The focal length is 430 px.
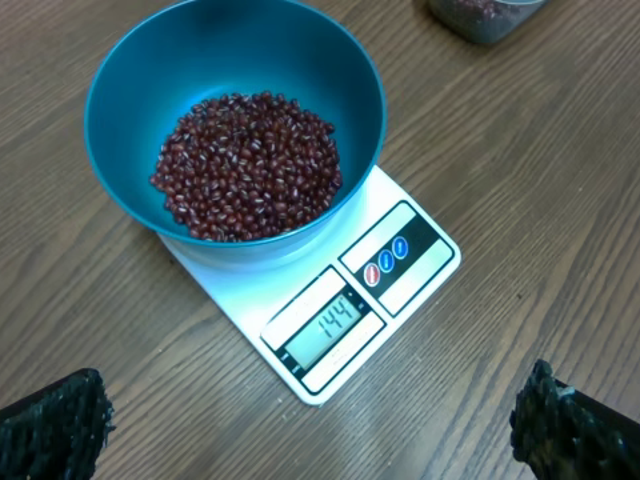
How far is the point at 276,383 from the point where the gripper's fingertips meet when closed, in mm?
206

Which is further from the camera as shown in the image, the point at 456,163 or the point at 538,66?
the point at 538,66

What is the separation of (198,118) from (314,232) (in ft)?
0.409

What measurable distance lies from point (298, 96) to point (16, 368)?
0.267m

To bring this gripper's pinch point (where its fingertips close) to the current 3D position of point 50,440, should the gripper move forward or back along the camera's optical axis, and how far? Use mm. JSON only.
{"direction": "back", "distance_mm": 18}

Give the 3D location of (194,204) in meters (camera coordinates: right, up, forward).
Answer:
(-0.079, 0.022, 0.274)

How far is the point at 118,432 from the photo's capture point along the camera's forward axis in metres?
0.275

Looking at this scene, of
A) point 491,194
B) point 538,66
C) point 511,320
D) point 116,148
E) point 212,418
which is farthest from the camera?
point 538,66

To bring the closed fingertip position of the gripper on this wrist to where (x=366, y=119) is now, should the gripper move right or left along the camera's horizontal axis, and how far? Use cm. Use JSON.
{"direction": "right", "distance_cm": 2.9}

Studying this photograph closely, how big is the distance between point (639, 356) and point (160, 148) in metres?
0.365

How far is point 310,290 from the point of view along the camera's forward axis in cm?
29.3

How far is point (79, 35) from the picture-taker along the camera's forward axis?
385 millimetres

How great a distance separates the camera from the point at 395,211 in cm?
31.4

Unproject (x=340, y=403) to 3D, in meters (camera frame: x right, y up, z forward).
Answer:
(0.014, -0.108, 0.287)

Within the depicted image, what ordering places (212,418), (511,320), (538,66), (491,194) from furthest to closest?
(538,66) → (491,194) → (511,320) → (212,418)

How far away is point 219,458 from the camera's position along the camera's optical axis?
273 mm

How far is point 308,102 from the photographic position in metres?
0.313

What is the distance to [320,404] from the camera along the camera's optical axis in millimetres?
281

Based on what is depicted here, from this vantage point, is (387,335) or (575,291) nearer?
(387,335)

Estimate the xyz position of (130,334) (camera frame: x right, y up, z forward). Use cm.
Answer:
(-13.1, -6.5, 29.7)

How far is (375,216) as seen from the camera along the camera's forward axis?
12.27 inches

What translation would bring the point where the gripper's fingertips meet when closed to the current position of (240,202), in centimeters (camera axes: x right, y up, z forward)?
(-4.9, 5.8, 17.6)

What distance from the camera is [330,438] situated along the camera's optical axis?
0.279 m

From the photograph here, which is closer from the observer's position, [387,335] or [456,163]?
[387,335]

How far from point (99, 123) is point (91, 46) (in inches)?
7.59

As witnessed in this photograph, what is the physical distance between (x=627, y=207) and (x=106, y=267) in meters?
0.407

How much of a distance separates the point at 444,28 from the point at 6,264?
1.363 ft
